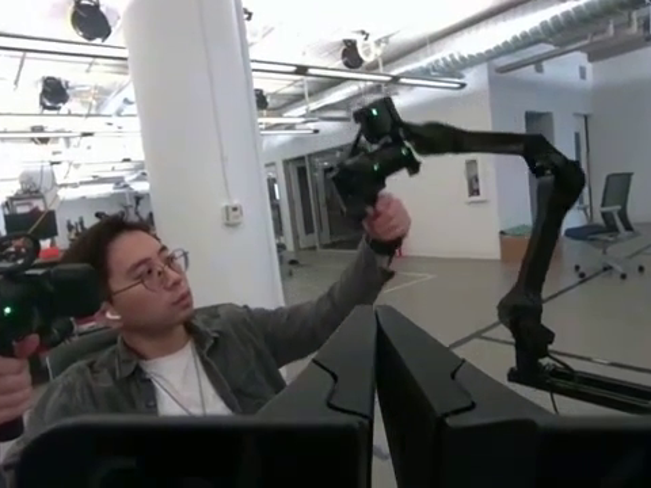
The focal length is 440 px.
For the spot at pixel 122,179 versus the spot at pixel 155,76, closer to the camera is the spot at pixel 155,76.
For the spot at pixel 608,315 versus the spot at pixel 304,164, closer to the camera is the spot at pixel 608,315.
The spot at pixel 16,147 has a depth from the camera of 5.25 metres.
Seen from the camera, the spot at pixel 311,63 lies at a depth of 5.08 metres.
